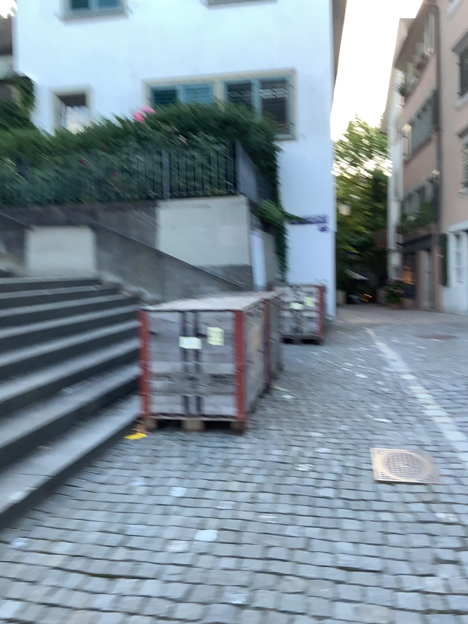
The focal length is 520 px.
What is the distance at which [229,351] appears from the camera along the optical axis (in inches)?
150

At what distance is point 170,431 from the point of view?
3887 mm

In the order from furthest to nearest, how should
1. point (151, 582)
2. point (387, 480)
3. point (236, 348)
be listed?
1. point (236, 348)
2. point (387, 480)
3. point (151, 582)

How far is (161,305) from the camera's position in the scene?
3986 millimetres

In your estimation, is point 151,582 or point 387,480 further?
point 387,480

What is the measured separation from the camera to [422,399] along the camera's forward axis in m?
4.52

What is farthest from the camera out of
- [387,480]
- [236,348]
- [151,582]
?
[236,348]

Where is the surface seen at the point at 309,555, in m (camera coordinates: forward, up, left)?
(2.25, -1.09, -0.33)

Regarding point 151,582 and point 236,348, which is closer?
point 151,582

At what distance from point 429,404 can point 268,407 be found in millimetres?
1359

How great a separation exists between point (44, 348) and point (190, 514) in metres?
2.61

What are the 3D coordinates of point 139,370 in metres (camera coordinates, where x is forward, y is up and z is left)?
(3.95, -0.50, 0.72)

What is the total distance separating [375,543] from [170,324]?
211cm

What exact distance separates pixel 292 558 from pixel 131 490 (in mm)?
1051

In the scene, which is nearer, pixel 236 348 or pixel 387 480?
pixel 387 480

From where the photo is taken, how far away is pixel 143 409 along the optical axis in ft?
13.0

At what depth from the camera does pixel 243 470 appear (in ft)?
10.3

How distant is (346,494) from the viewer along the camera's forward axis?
2811 mm

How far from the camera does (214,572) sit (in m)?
2.12

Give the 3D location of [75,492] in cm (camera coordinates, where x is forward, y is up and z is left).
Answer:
(286, -103, 87)

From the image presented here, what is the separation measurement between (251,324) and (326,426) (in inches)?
38.1

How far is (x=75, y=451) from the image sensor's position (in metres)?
3.25

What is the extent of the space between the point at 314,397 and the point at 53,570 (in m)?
2.96
